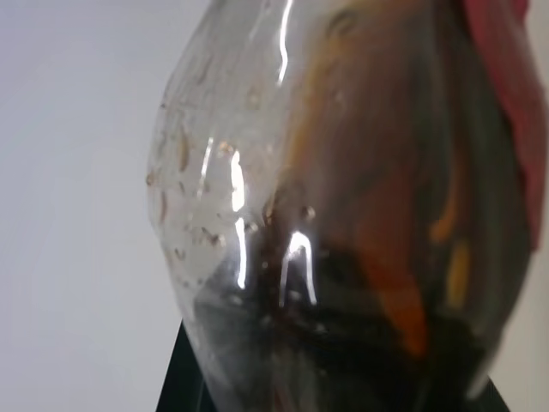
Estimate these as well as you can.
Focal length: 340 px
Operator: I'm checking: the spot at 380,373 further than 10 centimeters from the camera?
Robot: no
